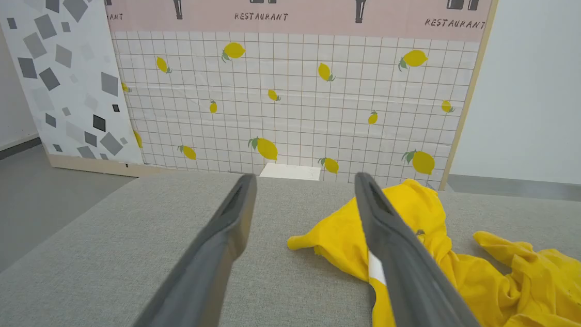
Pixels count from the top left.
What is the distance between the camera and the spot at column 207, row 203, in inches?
15.5 inches
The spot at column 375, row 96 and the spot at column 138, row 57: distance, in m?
0.857 metres
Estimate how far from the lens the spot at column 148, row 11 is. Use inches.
32.9 inches
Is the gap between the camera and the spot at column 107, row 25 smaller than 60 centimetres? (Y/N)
N
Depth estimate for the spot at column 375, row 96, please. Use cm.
83.7 centimetres
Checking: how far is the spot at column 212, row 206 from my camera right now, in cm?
38.6 centimetres
